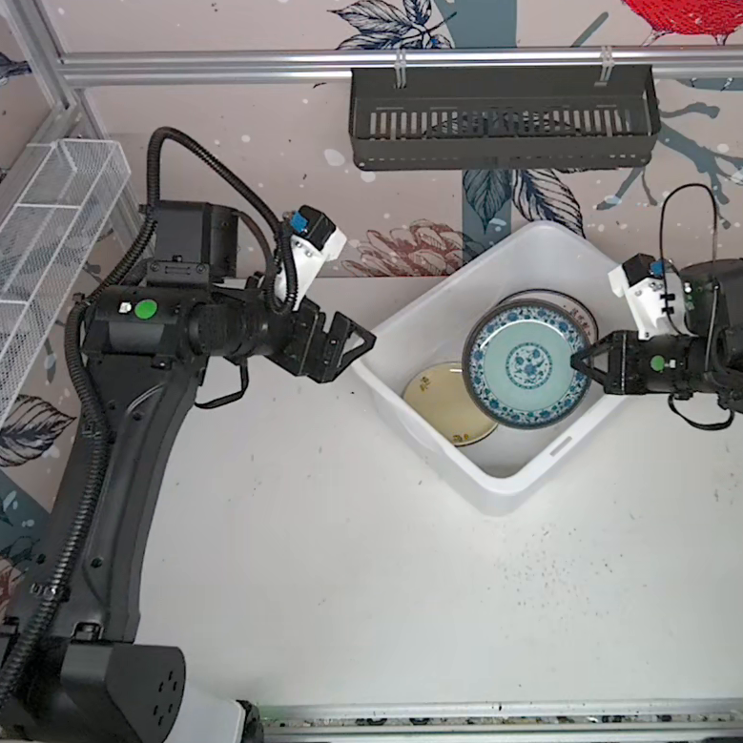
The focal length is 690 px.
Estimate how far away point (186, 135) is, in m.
0.605
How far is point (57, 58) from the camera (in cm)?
92.6
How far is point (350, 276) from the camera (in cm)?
126.7
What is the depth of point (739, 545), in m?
0.935
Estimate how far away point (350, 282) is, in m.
1.263
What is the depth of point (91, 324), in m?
0.489
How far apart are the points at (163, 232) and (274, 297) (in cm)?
12.0
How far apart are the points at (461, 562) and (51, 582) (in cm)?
57.5
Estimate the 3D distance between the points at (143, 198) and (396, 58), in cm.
50.8
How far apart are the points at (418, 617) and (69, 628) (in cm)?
52.3
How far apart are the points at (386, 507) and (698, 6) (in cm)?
79.3
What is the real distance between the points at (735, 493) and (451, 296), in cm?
49.5
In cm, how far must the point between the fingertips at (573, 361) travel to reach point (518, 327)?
7.5
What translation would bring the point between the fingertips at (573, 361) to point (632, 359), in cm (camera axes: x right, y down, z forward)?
4.5, -0.4, -9.4
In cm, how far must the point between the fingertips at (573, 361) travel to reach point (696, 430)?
16.4
